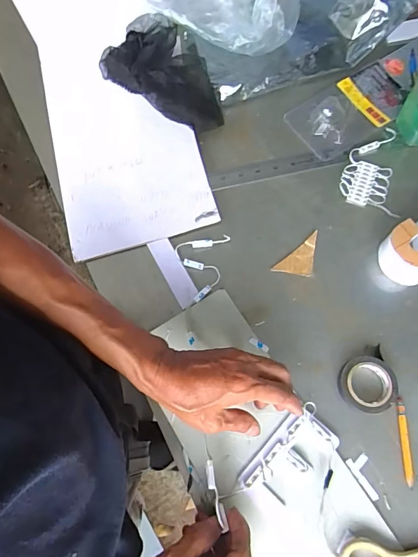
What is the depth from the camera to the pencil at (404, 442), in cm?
43.0
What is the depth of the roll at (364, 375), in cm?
44.9
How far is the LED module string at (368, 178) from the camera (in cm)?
54.7
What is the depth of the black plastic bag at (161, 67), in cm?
59.1
